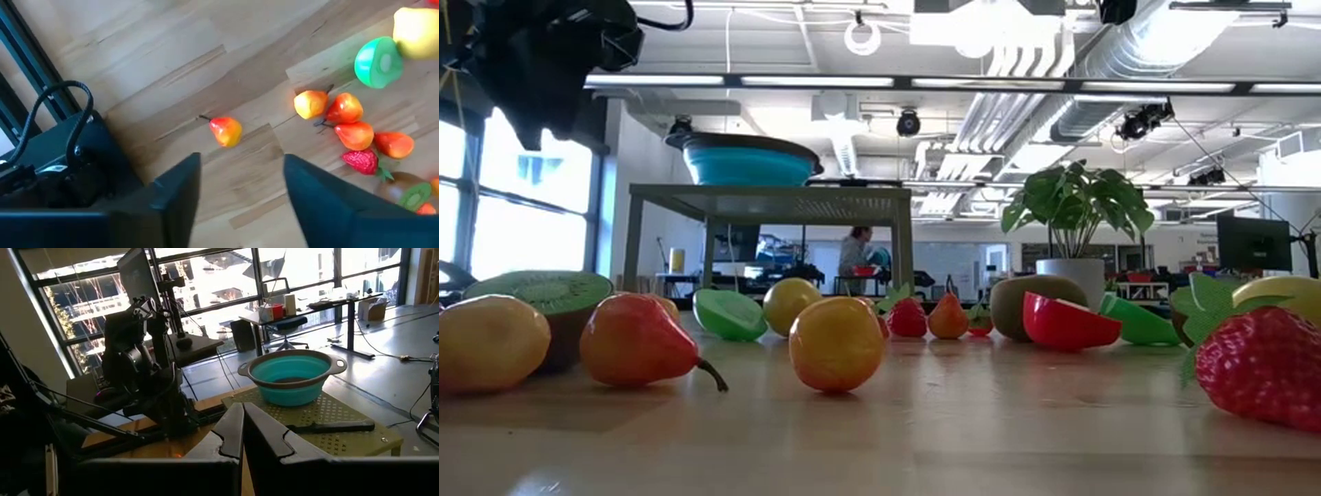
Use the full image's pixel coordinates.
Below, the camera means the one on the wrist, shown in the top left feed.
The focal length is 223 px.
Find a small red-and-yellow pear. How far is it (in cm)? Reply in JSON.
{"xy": [226, 131], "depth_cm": 22.9}
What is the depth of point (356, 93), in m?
0.25
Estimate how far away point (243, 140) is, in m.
0.26
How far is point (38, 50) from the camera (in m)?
0.23
